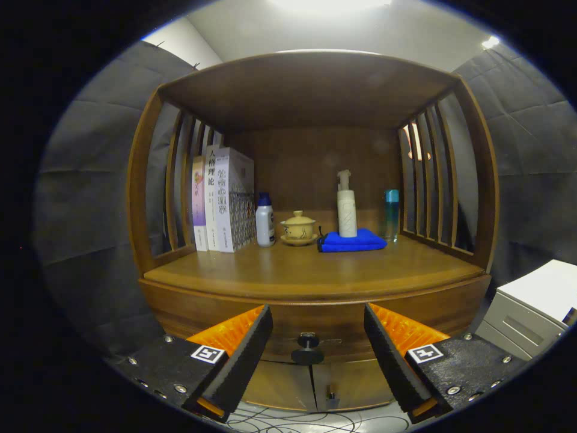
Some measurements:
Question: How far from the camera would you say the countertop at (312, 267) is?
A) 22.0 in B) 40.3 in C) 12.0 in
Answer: C

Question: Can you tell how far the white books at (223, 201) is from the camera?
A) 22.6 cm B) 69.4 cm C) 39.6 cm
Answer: C

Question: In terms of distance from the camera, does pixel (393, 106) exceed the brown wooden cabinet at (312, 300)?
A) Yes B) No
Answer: A

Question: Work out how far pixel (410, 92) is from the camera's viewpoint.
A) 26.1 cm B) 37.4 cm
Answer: A

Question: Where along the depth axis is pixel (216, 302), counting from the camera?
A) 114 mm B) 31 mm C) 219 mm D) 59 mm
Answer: C

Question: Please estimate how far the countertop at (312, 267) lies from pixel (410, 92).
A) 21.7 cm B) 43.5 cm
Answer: B

